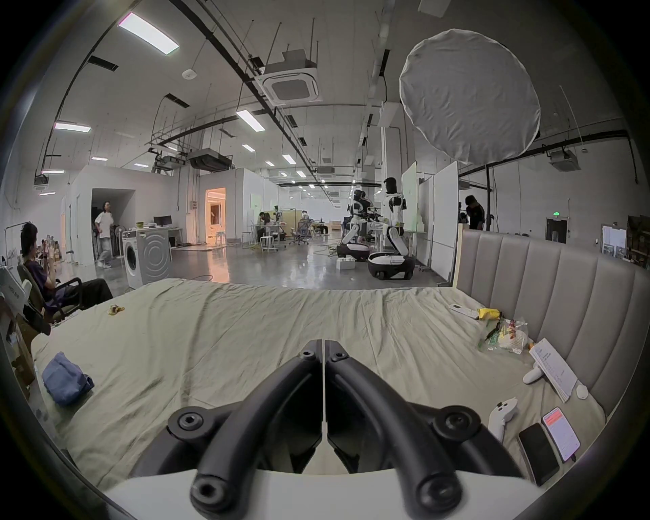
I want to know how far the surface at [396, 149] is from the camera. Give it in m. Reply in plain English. From the viewpoint of this photo, the surface at [396, 149] is 5.242 m away.
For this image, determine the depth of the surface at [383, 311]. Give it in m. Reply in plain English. The camera is separated from the surface at [383, 311] by 0.743 m.
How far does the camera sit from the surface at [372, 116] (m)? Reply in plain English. In this image, the depth of the surface at [372, 116] is roughly 5.232 m.
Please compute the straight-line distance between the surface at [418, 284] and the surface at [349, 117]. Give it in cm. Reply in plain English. Straight-line distance, the surface at [418, 284] to the surface at [349, 117]: 605.9 cm.
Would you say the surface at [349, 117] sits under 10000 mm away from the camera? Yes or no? yes
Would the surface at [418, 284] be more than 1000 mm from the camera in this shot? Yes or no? yes
